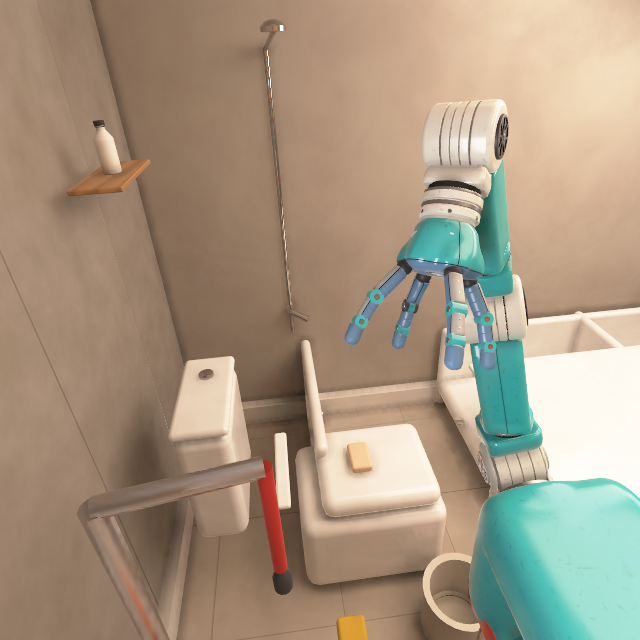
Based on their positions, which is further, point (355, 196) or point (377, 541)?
point (355, 196)

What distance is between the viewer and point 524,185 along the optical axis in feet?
6.973

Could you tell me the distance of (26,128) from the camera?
1.088 meters

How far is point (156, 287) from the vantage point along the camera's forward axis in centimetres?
205.6

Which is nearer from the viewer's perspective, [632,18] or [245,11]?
[245,11]

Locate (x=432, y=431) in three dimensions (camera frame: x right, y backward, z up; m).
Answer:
(0.622, -2.491, -0.616)

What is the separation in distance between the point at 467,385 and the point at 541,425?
2.540ft

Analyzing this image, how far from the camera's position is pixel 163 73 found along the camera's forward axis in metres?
1.731

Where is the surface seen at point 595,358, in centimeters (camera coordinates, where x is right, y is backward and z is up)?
(128.6, -210.4, -18.0)

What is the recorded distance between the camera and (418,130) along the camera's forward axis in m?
1.944

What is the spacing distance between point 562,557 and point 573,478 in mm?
1105

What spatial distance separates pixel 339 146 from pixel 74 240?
1148mm

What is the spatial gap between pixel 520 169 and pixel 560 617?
6.456 ft

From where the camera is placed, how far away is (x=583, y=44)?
184.5 cm

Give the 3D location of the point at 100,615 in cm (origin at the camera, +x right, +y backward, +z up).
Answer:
(-58.9, -120.9, -79.3)

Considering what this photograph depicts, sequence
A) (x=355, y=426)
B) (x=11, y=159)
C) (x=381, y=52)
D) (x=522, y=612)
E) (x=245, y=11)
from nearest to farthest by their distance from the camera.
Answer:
(x=522, y=612)
(x=11, y=159)
(x=245, y=11)
(x=381, y=52)
(x=355, y=426)

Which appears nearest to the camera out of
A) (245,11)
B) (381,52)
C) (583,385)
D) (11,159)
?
(11,159)

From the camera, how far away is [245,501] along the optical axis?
5.122ft

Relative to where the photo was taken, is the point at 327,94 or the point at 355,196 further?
the point at 355,196

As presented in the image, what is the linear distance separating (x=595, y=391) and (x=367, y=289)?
1.108 meters

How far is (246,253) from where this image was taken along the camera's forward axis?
2141mm

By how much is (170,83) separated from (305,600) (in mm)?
2082

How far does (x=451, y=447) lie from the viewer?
7.831 ft
